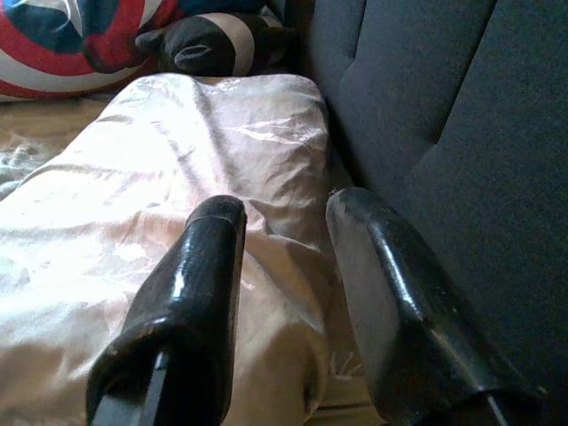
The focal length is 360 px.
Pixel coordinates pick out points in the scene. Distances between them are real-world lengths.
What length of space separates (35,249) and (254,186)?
0.211 metres

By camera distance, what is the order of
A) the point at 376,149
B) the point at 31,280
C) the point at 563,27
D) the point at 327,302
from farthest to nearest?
1. the point at 376,149
2. the point at 327,302
3. the point at 31,280
4. the point at 563,27

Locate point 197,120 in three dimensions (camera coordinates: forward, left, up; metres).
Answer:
(0.499, 0.118, 0.123)

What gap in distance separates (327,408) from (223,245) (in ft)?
1.012

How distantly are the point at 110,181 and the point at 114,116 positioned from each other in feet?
0.577

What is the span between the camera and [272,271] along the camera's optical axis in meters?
0.302

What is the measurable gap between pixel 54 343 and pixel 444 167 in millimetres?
364

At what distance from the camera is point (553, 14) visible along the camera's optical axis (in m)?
0.236

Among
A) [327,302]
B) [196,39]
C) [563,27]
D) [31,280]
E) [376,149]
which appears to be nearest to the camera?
[563,27]

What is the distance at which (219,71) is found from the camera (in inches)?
26.45

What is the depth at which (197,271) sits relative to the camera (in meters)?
0.062

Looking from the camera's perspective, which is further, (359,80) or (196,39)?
(196,39)

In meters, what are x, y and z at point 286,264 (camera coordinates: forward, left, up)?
(0.311, -0.004, -0.048)

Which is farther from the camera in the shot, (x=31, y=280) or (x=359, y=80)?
(x=359, y=80)

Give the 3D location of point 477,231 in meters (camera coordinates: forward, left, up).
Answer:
(0.316, -0.175, -0.020)

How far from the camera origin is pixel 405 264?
0.063 meters

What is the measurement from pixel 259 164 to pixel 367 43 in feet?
0.804

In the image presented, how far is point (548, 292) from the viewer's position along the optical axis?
0.831 feet

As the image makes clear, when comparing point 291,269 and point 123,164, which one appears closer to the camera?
point 291,269

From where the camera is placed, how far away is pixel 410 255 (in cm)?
6.5

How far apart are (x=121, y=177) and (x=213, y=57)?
354mm

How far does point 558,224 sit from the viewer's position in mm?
242

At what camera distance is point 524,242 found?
0.270 meters
